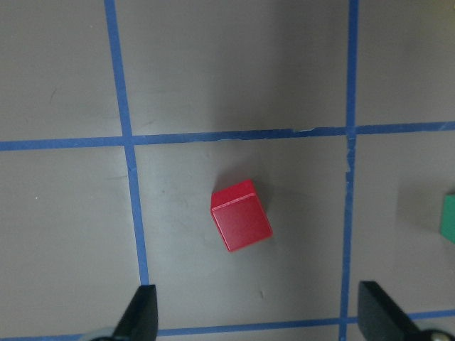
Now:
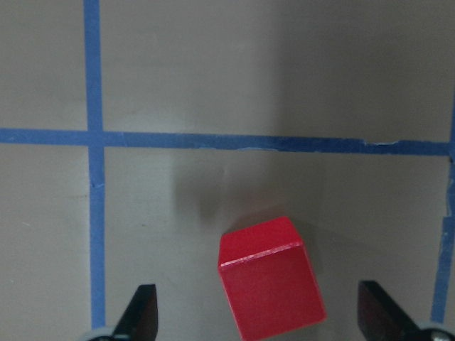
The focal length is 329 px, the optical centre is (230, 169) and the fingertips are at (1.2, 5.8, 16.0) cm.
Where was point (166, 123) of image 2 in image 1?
[170, 128]
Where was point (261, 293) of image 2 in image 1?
[235, 223]
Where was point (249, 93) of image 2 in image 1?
[220, 105]
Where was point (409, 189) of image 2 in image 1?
[323, 157]
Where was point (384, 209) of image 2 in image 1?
[309, 171]
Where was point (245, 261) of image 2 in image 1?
[224, 206]
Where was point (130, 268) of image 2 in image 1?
[158, 218]
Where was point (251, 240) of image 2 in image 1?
[228, 194]
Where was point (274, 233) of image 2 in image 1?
[240, 189]
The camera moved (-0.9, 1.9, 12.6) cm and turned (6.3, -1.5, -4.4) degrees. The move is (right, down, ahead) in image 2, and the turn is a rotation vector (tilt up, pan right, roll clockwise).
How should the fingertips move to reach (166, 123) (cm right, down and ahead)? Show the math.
Same point in image 1: (170, 128)
Lens distortion: small
Without the rotation = (170, 128) rotated by (-6.3, 1.5, 4.4) degrees = (181, 160)
Shift in y = 160 − 123 = 37 px
Pixels from centre = 160 − 169 = -9 px
Depth = (focal length × move down − pixels from centre × move ahead) ÷ shift = (329 × 1.9 − (-9) × 12.6) ÷ 37 = (625.1 − (-113.4)) ÷ 37 = 738.5 ÷ 37 = 20.0 cm
Right of the camera = (x − centre x) × depth ÷ focal length = (166 − 230) × 20.0 ÷ 329 = -3.9 cm
Down from the camera = (y − centre y) × depth ÷ focal length = (123 − 169) × 20.0 ÷ 329 = -2.8 cm
Offset = (right, down, depth) − fingertips = (-3.9, -2.8, 20.0) − (1.2, 5.8, 16.0) = (-5.1, -8.6, 4.0) cm
Between the fingers? no
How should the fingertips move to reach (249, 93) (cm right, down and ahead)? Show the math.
Same point in image 1: (220, 105)
Lens distortion: small
Without the rotation = (220, 105) rotated by (-6.3, 1.5, 4.4) degrees = (232, 142)
Shift in y = 142 − 93 = 49 px
Pixels from centre = 142 − 169 = -27 px
Depth = (focal length × move down − pixels from centre × move ahead) ÷ shift = (329 × 1.9 − (-27) × 12.6) ÷ 49 = (625.1 − (-340.2)) ÷ 49 = 965.3 ÷ 49 = 19.7 cm
Right of the camera = (x − centre x) × depth ÷ focal length = (249 − 230) × 19.7 ÷ 329 = 1.1 cm
Down from the camera = (y − centre y) × depth ÷ focal length = (93 − 169) × 19.7 ÷ 329 = -4.6 cm
Offset = (right, down, depth) − fingertips = (1.1, -4.6, 19.7) − (1.2, 5.8, 16.0) = (-0.1, -10.4, 3.7) cm
Between the fingers? no
